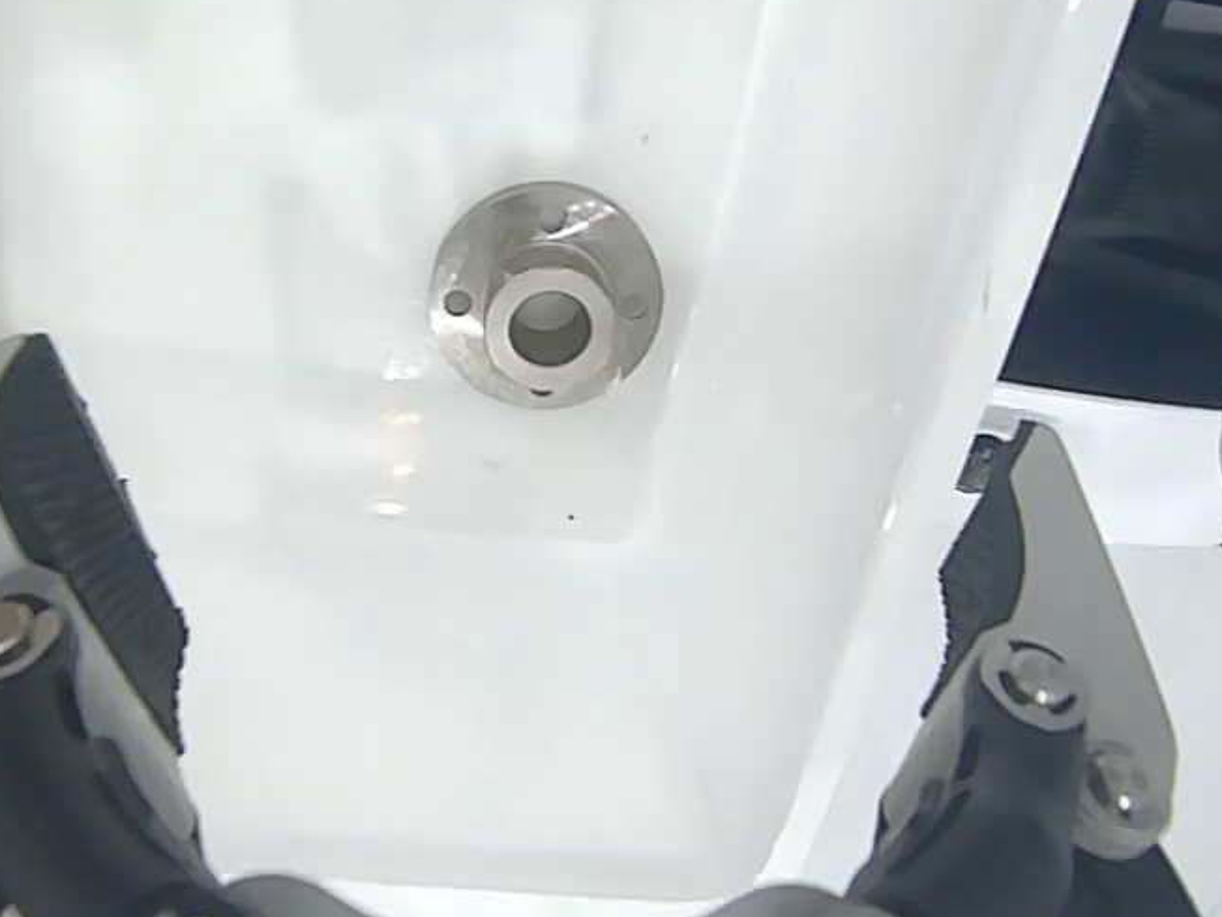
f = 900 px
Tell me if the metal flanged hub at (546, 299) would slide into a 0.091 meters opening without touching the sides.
yes
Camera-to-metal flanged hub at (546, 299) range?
0.203 meters
